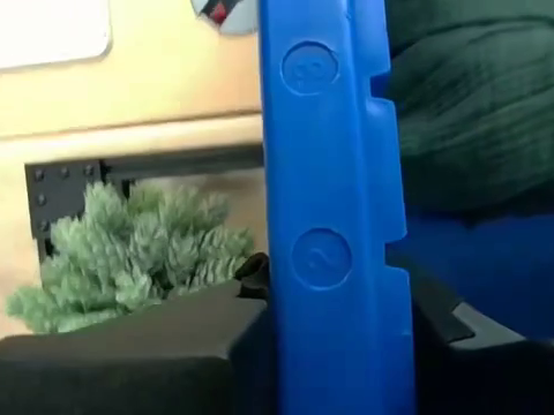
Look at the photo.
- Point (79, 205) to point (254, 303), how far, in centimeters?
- 29.0 centimeters
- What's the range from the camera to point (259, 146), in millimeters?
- 309 millimeters
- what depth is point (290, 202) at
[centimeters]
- 6.6 centimeters
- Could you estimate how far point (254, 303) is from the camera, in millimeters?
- 63 millimeters
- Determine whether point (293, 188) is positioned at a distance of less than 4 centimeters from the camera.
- no
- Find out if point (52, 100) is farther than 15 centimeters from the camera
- yes
